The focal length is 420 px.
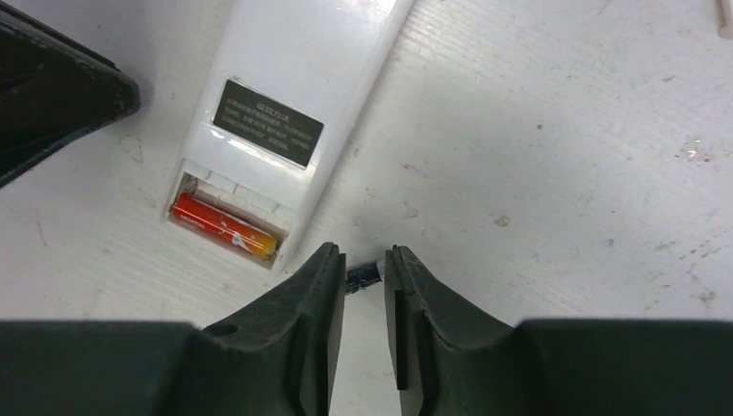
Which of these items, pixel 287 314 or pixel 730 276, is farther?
pixel 730 276

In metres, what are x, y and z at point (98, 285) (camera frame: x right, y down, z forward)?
(-0.124, 0.036, 0.194)

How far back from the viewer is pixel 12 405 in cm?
3.0

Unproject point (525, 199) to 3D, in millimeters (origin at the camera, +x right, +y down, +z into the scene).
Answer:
(63, -3, 164)

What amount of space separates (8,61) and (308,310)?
10.7 cm

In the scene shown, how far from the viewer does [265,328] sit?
0.242ft

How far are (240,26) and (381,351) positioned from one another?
14.5 cm

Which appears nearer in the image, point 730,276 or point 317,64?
point 317,64

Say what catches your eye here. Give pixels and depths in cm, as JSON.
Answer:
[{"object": "tabletop", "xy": [564, 162], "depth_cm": 15.8}, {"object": "remote control", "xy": [285, 114], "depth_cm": 14.5}]

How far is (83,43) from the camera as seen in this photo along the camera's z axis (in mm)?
162

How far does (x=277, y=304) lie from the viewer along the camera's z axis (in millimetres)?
89

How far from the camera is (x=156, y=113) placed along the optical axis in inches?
6.59

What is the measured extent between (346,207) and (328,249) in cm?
3.8

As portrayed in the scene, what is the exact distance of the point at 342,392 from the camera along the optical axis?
0.20 metres

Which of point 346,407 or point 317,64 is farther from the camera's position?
point 346,407

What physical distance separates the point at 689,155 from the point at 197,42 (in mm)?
191

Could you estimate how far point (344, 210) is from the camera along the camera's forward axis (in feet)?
0.56

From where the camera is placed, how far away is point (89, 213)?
183mm
